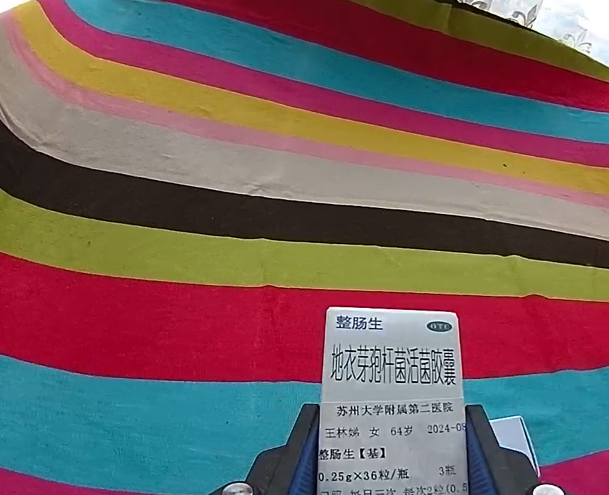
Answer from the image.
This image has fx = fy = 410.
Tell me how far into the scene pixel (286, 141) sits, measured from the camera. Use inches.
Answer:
14.6 inches
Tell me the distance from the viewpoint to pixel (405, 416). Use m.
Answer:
0.098 meters
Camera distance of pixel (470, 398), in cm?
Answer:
22.0 centimeters
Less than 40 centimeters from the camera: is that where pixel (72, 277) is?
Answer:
yes
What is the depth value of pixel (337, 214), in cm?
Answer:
31.9 centimeters
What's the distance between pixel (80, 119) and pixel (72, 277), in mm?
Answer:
144 millimeters
